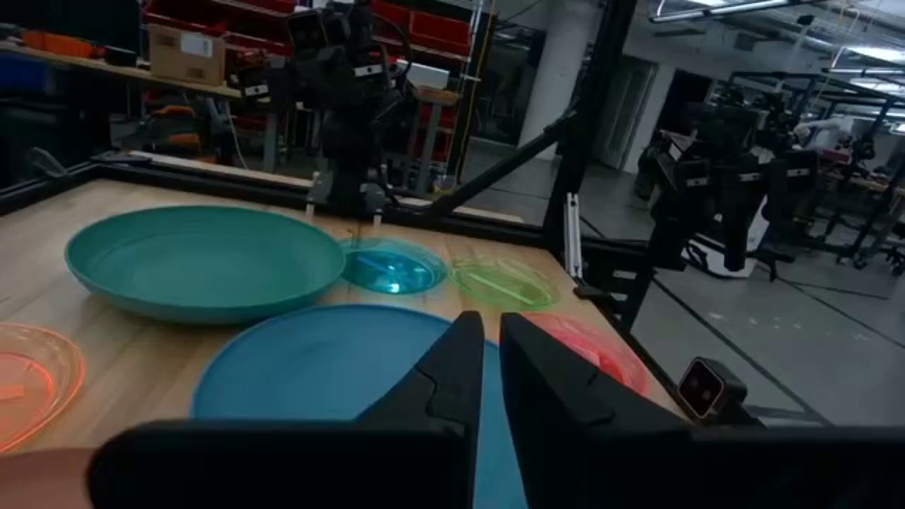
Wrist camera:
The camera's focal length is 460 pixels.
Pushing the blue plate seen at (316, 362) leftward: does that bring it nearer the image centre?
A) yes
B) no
B) no

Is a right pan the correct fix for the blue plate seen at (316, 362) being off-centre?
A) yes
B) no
B) no

